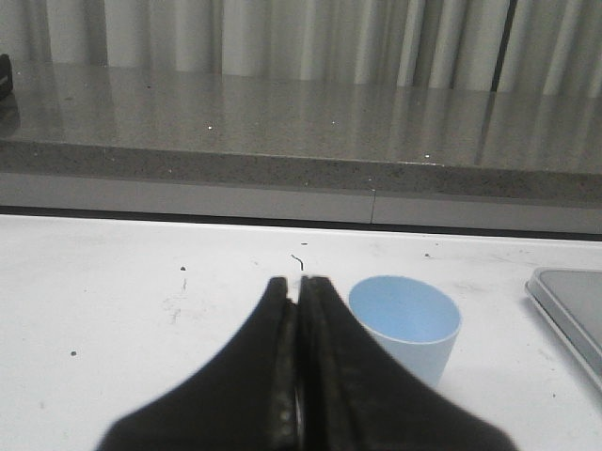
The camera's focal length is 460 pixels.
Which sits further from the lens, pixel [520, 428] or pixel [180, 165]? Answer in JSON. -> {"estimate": "pixel [180, 165]"}
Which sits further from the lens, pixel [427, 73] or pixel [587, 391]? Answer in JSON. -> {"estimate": "pixel [427, 73]"}
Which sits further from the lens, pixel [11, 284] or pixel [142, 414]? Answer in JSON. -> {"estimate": "pixel [11, 284]"}
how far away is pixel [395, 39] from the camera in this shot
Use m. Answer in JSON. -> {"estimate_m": 1.124}
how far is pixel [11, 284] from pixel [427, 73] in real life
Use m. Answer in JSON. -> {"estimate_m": 1.007}
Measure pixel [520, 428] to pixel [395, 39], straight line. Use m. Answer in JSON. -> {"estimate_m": 0.976}
